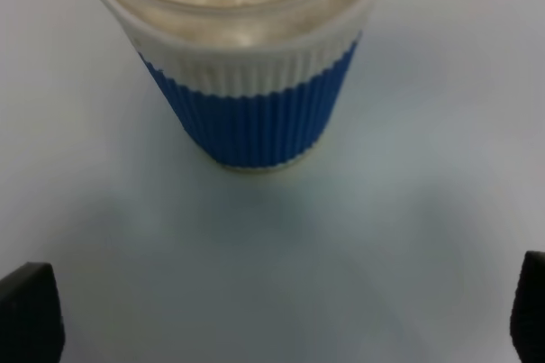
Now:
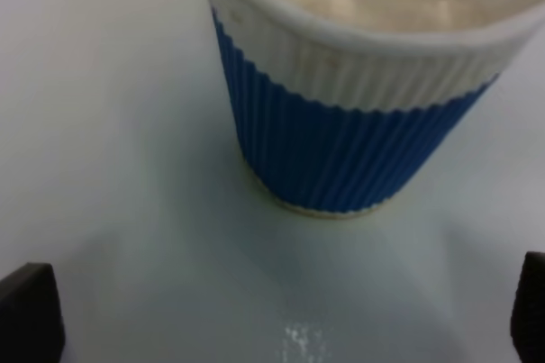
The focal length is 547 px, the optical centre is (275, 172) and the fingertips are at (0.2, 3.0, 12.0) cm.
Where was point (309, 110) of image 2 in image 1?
[209, 101]
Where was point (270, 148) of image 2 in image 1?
[196, 127]
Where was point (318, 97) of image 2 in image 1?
[213, 92]
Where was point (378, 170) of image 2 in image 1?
[283, 131]
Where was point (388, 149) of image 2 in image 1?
[282, 116]
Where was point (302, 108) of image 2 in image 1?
[204, 100]
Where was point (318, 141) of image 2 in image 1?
[226, 120]
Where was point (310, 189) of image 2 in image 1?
[237, 154]
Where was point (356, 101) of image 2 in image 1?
[239, 91]
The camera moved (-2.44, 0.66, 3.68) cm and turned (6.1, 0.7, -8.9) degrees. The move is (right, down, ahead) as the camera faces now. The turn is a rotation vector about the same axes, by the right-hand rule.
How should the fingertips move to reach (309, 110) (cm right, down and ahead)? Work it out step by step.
In image 1: (209, 101)
Lens distortion: small
With the camera's turn undone = (209, 101) rotated by (-6.1, -0.7, 8.9) degrees = (210, 150)
Parallax in x = 210 - 309 = -99 px
Pixels from centre = 210 - 275 = -65 px
Depth = (focal length · move right - pixels from centre · move ahead) / parallax = (547 · (-2.44) - (-65) · 3.68) / (-99) = (-1334.68 - (-239.2)) / (-99) = -1095.48 / (-99) = 11.1 cm
Right of the camera = (x - centre x) · depth / focal length = (309 - 275) · 11.1 / 547 = 0.7 cm
Down from the camera = (y - centre y) · depth / focal length = (110 - 172) · 11.1 / 547 = -1.3 cm
From the fingertips = (right, down, depth) - fingertips = (0.7, -1.3, 11.1) - (0.2, 3.0, 12.0) = (0.5, -4.3, -0.9) cm
Would closing now pinch that exact spot? no
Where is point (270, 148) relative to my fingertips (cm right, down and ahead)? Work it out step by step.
In image 1: (196, 127)
Lens distortion: small
With the camera's turn undone = (196, 127) rotated by (-6.1, -0.7, 8.9) degrees = (193, 173)
Parallax in x = 193 - 270 = -77 px
Pixels from centre = 193 - 275 = -82 px
Depth = (focal length · move right - pixels from centre · move ahead) / parallax = (547 · (-2.44) - (-82) · 3.68) / (-77) = (-1334.68 - (-301.76)) / (-77) = -1032.92 / (-77) = 13.4 cm
Right of the camera = (x - centre x) · depth / focal length = (270 - 275) · 13.4 / 547 = -0.1 cm
Down from the camera = (y - centre y) · depth / focal length = (148 - 172) · 13.4 / 547 = -0.6 cm
From the fingertips = (right, down, depth) - fingertips = (-0.1, -0.6, 13.4) - (0.2, 3.0, 12.0) = (-0.3, -3.6, 1.4) cm
Would closing now pinch that exact spot? no
